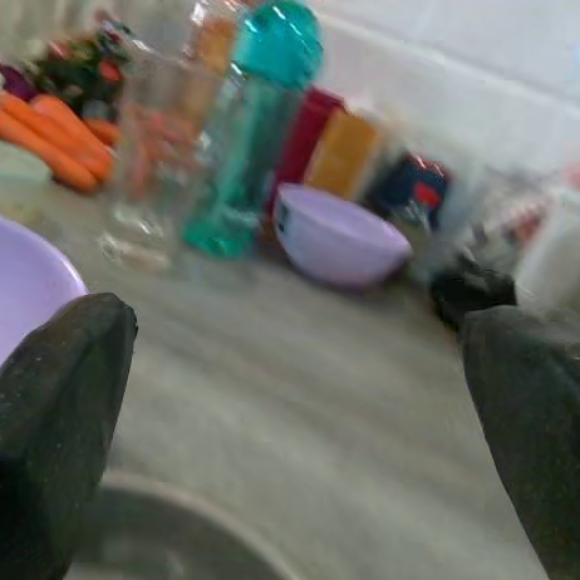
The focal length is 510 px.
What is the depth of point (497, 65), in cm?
58.3
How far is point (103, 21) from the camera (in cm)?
62.1
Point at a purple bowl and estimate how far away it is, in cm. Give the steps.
Position in the image: (339, 244)
Edge pixels: (273, 217), (399, 266)
Size in the image = √((399 − 273)² + (266 − 217)²) = 135 px
Physical size ≈ 12.7 cm
Distance from the camera = focal length × physical size ÷ size in the image = 510 × 12.7 ÷ 135 = 48.0 cm
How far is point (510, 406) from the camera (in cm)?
8.2
